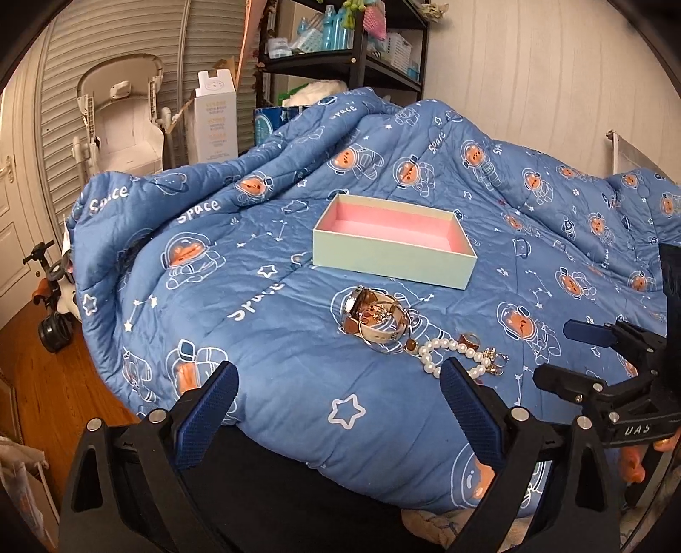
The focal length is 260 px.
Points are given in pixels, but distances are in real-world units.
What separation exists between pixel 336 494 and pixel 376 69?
1.126 metres

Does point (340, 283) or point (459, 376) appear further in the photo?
point (340, 283)

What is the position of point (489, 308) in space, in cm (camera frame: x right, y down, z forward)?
(18.5, 2.6, 28.4)

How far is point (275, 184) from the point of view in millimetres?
455

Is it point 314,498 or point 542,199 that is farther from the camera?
point 542,199

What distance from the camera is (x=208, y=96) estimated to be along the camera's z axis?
1.533 feet

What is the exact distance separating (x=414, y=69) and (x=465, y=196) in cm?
109.8

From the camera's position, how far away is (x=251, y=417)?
180mm

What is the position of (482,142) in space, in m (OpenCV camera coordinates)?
(0.369, -0.371, 0.524)

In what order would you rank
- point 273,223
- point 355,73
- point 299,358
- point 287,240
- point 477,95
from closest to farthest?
point 299,358
point 287,240
point 273,223
point 355,73
point 477,95

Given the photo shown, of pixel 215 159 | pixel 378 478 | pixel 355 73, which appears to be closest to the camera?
pixel 378 478

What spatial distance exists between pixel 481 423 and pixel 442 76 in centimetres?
166.0

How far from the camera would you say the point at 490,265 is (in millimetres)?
366

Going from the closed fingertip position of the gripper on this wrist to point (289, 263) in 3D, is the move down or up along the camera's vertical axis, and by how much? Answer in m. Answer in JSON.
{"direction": "up", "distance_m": 0.064}

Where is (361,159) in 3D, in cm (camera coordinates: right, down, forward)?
(4.5, -25.9, 48.7)

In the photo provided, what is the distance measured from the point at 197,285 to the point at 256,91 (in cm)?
103.6

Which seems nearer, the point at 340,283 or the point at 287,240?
the point at 340,283

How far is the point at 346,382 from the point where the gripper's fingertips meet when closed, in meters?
0.070

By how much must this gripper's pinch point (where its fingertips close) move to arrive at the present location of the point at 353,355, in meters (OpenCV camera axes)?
(0.012, 0.022, 0.080)

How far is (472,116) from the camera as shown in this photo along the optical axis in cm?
108.7

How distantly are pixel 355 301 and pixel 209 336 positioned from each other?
138 mm

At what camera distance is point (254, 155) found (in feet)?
1.551

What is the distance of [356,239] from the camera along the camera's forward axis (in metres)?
0.294

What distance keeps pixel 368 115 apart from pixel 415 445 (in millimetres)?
658

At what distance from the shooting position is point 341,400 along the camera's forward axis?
0.179 m

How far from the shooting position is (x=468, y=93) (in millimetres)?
1016

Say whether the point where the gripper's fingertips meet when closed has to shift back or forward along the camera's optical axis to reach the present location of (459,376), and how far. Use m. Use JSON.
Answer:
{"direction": "back", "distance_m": 0.038}
